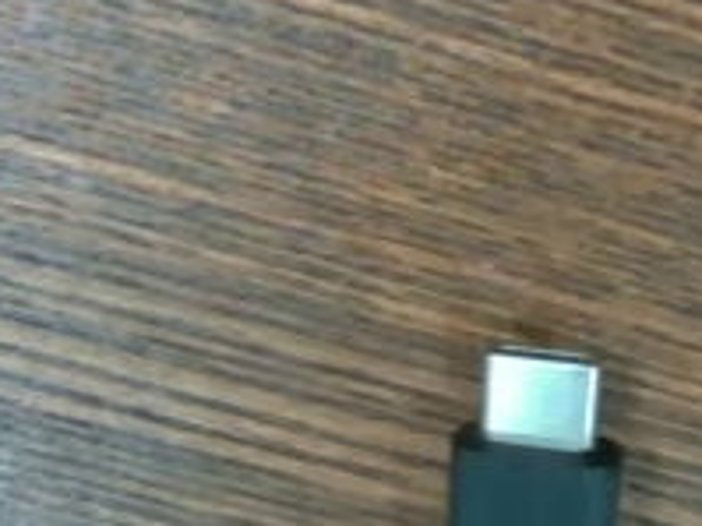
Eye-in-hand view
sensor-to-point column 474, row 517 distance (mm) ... 80
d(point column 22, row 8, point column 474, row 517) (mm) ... 46
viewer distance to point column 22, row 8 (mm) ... 80
